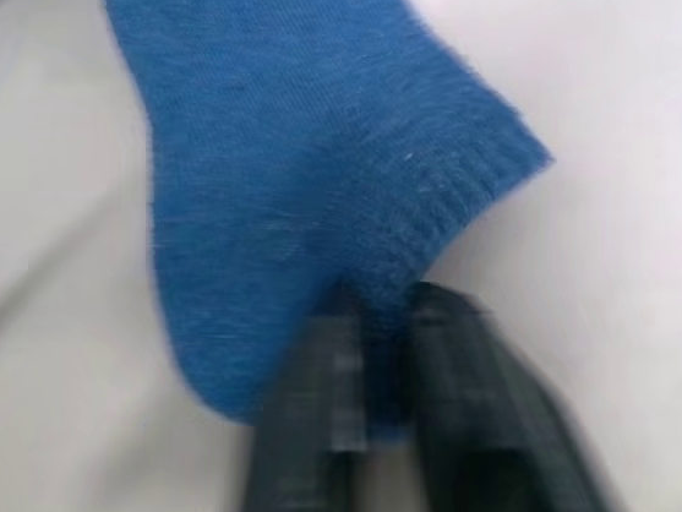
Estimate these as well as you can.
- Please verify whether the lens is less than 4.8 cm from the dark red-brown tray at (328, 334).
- No dark red-brown tray in this image
- depth from camera for the surface at (208, 71)
- 11.4 cm
- Give me the depth of the ribbed cuff at (440, 201).
- 8.8 cm
